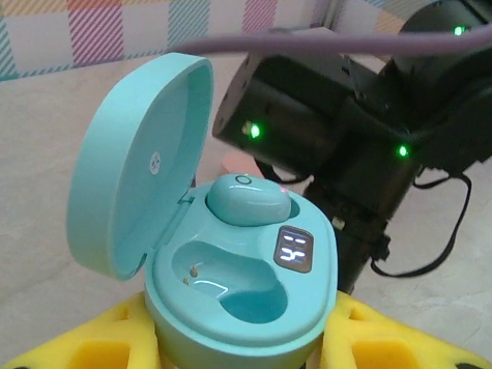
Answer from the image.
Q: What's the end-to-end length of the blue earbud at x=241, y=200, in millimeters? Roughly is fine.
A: It's 21 millimetres long.
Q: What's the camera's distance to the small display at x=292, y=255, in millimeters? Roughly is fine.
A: 89 millimetres.
